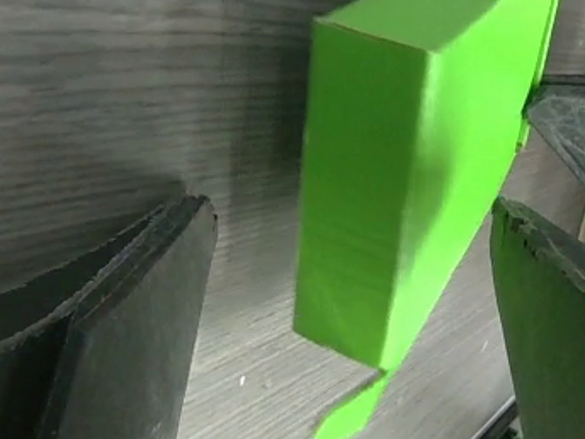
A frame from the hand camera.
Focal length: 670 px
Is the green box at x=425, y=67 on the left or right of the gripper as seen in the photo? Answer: Right.
